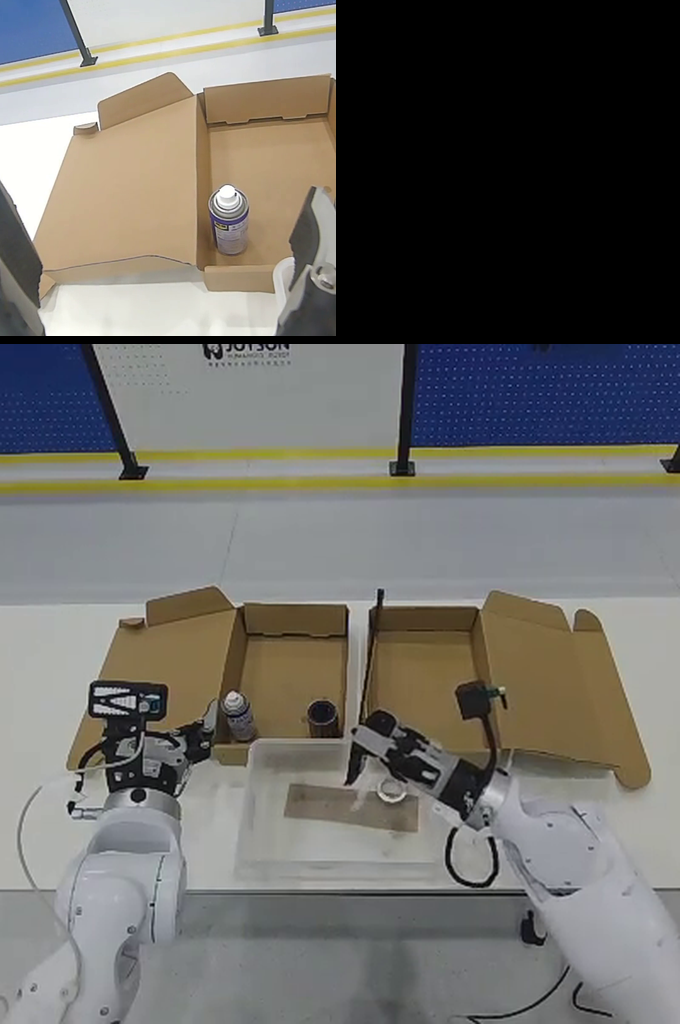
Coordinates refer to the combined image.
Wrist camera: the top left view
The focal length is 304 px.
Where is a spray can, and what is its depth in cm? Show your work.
Position in the image: (228, 220)
Opposite edges: (211, 222), (248, 217)
Span in the image = sqrt((248 - 211)**2 + (222 - 217)**2) = 37 px
Real span ~ 4.0 cm
Depth = focal length * real span / span in the image = 304 * 4.0 / 37 = 32.9 cm
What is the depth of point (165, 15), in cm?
230.9
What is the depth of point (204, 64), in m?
2.11
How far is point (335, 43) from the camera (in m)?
1.97
